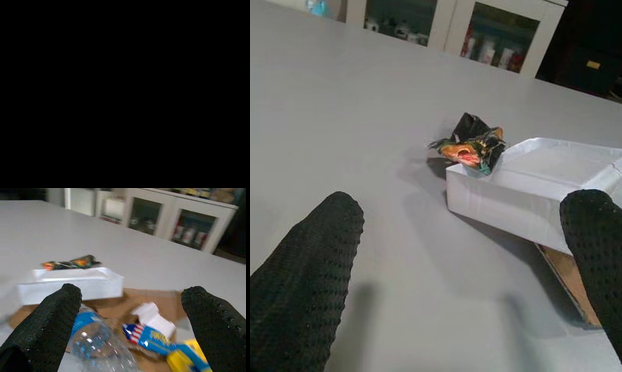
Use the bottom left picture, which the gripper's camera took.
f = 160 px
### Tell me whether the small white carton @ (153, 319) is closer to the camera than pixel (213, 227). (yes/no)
Yes

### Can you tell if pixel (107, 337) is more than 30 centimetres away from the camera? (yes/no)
No

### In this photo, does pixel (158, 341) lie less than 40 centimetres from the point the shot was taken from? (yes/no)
Yes

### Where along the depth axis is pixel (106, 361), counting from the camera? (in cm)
16.4 centimetres

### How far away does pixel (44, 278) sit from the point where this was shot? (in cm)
23.8 centimetres

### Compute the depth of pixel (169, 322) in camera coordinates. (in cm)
24.7 centimetres

